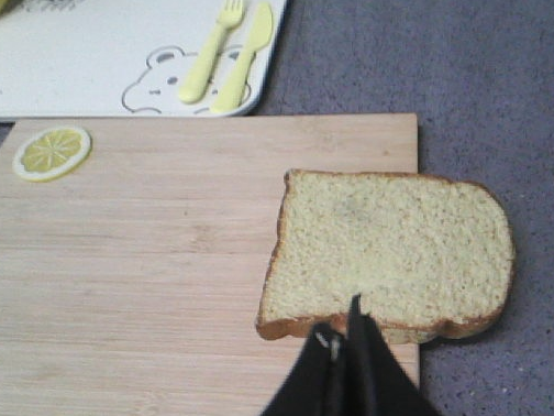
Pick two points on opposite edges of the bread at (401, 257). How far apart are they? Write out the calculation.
Actual size ≈ 13.8 cm
Edges: (272, 254), (512, 261)
Size in pixels = √((512 - 272)² + (261 - 254)²) = 240 px
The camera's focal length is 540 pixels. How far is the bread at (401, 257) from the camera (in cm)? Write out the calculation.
Depth = focal length · actual size / size in pixels = 540 · 13.8 / 240 = 31.1 cm
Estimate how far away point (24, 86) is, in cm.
50.0
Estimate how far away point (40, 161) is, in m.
0.412
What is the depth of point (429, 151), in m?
0.403
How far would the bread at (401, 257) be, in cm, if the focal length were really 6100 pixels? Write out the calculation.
Depth = focal length · actual size / size in pixels = 6100 · 13.8 / 240 = 350.8 cm
